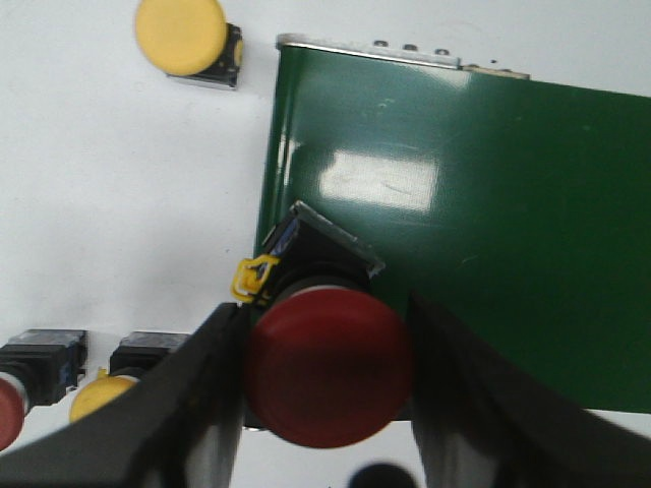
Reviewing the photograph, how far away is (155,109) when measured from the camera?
0.938 ft

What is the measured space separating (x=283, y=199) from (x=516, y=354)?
0.434 feet

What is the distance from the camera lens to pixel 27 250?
29.2cm

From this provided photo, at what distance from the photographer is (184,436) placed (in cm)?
7.4

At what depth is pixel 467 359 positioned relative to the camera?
0.090 m

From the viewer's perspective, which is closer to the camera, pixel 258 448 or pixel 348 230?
pixel 348 230

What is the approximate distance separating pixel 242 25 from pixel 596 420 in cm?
26.9

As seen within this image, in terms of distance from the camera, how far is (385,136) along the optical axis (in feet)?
0.739

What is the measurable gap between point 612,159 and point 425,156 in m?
0.086

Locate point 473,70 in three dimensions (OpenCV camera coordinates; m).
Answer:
(0.066, -0.067, 0.224)

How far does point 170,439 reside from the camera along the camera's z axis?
0.223ft

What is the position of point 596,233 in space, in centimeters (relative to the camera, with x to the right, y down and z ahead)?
(12.6, 0.5, 23.4)

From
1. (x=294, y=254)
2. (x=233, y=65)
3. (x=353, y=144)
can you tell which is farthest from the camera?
(x=233, y=65)

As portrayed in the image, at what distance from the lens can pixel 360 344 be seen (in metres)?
0.109

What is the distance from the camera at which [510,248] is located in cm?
23.3

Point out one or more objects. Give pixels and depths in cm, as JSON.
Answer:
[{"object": "yellow button", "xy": [183, 36], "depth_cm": 21.5}, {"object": "red button", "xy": [9, 408], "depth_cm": 22.5}, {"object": "green belt", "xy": [487, 204], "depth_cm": 23.1}]

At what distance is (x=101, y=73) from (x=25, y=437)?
0.222 meters

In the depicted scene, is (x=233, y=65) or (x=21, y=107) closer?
(x=233, y=65)
